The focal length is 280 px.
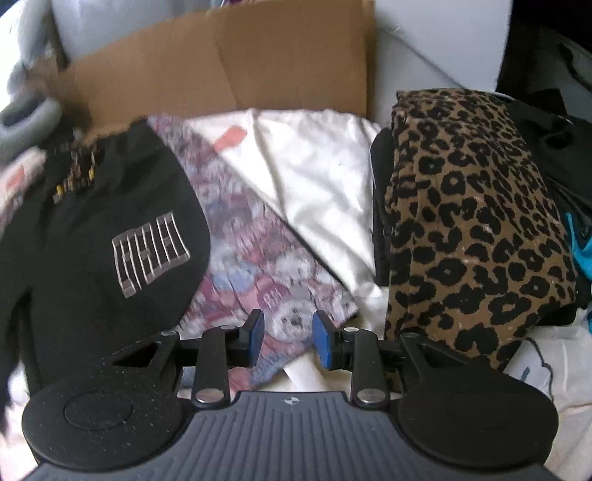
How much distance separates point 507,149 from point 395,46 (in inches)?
8.35

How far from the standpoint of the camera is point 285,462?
38mm

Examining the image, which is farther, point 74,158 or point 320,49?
point 74,158

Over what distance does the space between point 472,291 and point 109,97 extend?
803 millimetres

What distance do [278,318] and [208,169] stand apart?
0.724 ft

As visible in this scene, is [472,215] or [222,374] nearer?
[222,374]

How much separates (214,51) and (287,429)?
490mm

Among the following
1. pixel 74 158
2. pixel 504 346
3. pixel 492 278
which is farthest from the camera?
pixel 74 158

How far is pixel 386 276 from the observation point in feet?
0.713

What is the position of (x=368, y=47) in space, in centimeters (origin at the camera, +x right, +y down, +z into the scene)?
(10.0, -27.9, 29.0)

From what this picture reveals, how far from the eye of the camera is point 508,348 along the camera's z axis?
13.8 centimetres

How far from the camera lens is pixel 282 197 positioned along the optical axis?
0.945 ft

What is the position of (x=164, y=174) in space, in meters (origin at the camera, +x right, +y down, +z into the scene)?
(-0.177, -0.104, 0.333)

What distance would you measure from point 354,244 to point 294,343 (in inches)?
4.25

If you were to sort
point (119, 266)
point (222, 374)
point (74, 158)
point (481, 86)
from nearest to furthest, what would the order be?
point (222, 374)
point (119, 266)
point (481, 86)
point (74, 158)

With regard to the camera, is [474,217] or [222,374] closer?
[222,374]

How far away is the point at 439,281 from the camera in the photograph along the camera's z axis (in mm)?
181

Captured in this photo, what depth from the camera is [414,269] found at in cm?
18.9

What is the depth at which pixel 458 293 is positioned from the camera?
0.568 ft

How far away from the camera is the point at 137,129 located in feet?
1.318

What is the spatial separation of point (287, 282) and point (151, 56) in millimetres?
522

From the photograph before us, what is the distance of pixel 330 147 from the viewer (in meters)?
0.325

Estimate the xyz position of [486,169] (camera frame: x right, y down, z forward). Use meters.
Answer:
(0.169, -0.073, 0.193)
